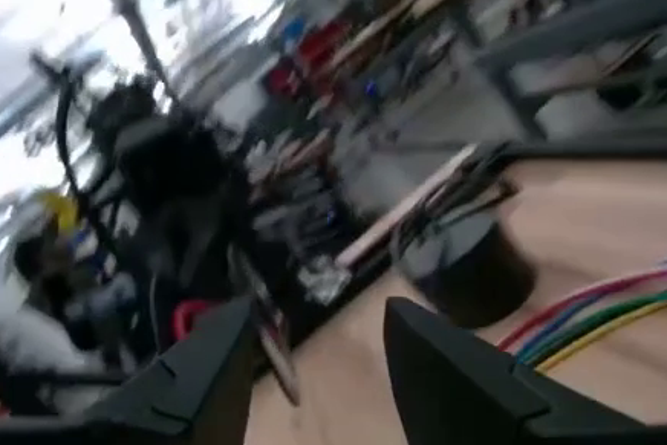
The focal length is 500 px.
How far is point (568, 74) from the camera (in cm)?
182.5
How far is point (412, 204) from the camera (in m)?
0.827
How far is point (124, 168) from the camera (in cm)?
29.9
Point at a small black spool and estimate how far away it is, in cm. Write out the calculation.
Location: (464, 265)
Opposite edges: (431, 223), (509, 313)
Size in pixels = √((509 - 431)² + (313 - 223)²) = 119 px
Physical size ≈ 10.8 cm
Distance = focal length · physical size / size in pixels = 500 · 10.8 / 119 = 45.4 cm
